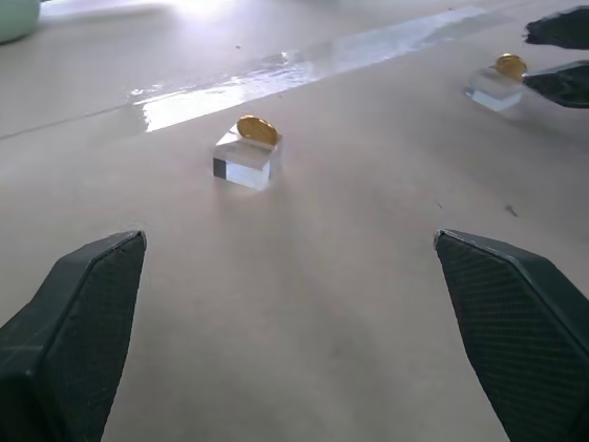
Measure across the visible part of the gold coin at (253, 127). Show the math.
Physical size: about 2.1 cm
Edges: (237, 123), (277, 135)
Size in the image = sqrt((277 - 237)^2 + (135 - 123)^2) = 42 px
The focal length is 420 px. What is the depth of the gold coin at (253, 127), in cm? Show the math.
Depth = focal length * physical size / size in the image = 420 * 2.1 / 42 = 21.0 cm
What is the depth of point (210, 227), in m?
0.19
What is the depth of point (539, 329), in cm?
6.6
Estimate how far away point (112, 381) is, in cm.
7.6
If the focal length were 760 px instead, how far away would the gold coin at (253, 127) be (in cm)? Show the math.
Depth = focal length * physical size / size in the image = 760 * 2.1 / 42 = 38.0 cm
